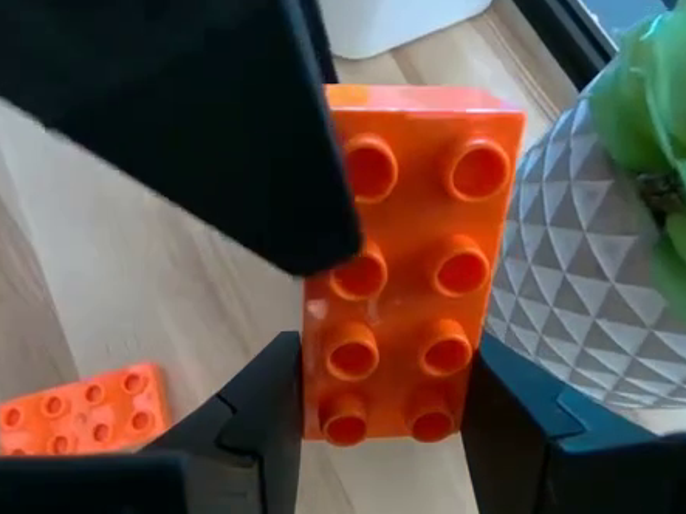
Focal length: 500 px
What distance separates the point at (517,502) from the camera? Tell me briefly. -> The camera is 2.8 inches from the point at (517,502).
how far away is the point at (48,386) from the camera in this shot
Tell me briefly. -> Its depth is about 8.7 inches.
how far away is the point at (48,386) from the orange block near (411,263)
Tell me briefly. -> That's roughly 8.3 inches.
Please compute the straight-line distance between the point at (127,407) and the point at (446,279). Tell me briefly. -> Somewhere around 6.9 inches.
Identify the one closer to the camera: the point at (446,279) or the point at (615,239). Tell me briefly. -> The point at (446,279), by the look of it.
